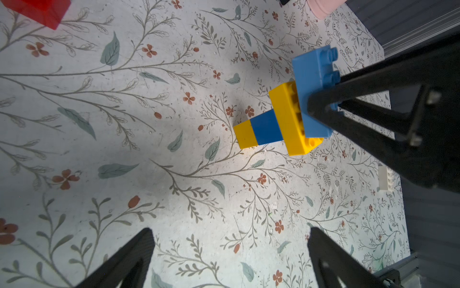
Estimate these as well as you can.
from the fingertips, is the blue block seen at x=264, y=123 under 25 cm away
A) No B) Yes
B
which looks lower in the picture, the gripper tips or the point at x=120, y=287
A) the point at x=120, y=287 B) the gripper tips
A
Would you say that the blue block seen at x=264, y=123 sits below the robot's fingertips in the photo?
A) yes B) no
B
